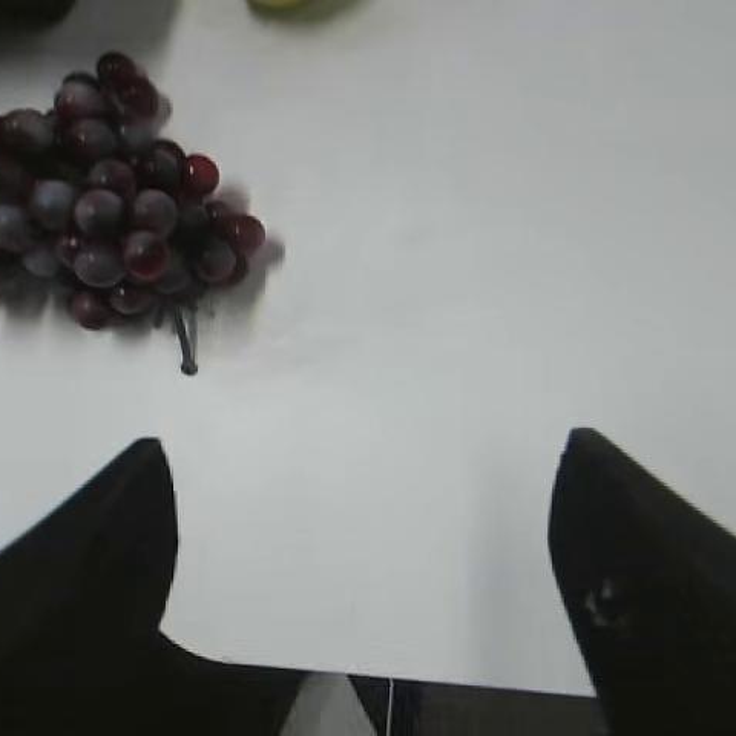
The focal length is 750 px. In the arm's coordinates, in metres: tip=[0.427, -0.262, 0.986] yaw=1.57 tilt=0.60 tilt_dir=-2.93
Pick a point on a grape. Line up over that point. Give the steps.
Grape: pixel (98, 267)
Spot straight below the gripper: (423, 473)
Gap right in the image ≈ -0.108 m
Gap up in the image ≈ 0.073 m
Image right, in the arm's axes = (cos(yaw), sin(yaw)) = (cos(1.57), sin(1.57)) = (0.001, 1.000)
Image up, in the arm's axes = (-sin(yaw), cos(yaw)) = (-1.000, 0.001)
Move = gap right × image right + gap up × image up = -0.108 × (0.001, 1.000) + 0.073 × (-1.000, 0.001) = (-0.073, -0.108) m
Target = tip + move = (0.427, -0.262) + (-0.073, -0.108) = (0.354, -0.370) m
Distance to move = √((-0.073)² + (-0.108)²) = 0.130 m
Lined up already (within 0.02 m)? 0.130 ≥ 0.02, so no
